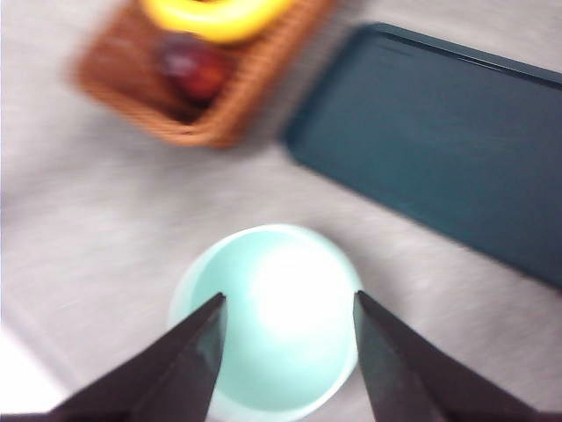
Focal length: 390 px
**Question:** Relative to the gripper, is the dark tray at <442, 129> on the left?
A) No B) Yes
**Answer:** A

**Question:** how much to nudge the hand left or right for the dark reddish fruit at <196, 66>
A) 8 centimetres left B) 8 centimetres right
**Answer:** A

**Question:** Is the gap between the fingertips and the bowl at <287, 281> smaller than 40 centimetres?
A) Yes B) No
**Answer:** A

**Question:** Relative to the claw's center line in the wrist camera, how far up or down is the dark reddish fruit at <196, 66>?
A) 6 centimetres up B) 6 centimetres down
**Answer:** A

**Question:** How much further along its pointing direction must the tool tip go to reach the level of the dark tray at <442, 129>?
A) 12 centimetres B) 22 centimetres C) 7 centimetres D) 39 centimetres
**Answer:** B

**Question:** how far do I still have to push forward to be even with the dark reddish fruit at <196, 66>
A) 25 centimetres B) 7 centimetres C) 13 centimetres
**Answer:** A

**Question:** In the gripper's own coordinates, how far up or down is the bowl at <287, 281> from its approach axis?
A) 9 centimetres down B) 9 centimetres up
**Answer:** A

